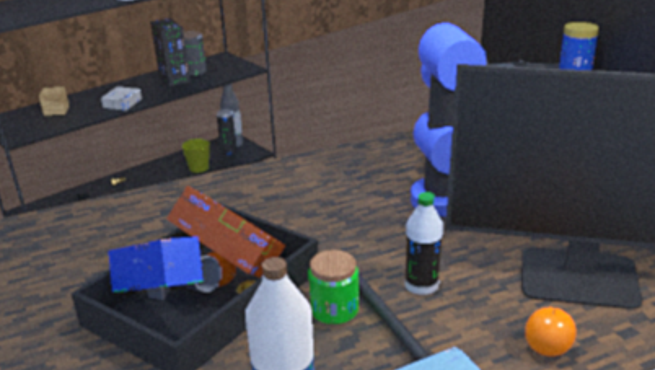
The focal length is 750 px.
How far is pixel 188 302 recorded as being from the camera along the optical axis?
140.1 centimetres

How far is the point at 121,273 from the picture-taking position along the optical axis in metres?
1.33

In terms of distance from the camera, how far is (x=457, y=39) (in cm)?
147.6

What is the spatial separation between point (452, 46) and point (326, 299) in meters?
0.55

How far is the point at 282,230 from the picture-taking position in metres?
1.48

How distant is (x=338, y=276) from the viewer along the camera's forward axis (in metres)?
1.28

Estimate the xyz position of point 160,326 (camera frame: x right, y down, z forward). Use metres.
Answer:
(-0.302, 0.256, 1.340)

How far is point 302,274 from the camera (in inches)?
56.38

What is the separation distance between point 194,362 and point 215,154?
48.81 inches

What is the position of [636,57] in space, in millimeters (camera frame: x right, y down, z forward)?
(628, -257, 1535)

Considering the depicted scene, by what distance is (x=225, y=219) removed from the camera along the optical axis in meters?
1.37

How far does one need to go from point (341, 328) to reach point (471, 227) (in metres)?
0.32

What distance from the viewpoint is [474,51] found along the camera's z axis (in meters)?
1.49

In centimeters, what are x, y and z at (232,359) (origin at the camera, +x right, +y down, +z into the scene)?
(-16.4, 29.8, 126.1)

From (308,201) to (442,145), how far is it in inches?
13.58

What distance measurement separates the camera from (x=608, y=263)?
1.46 m
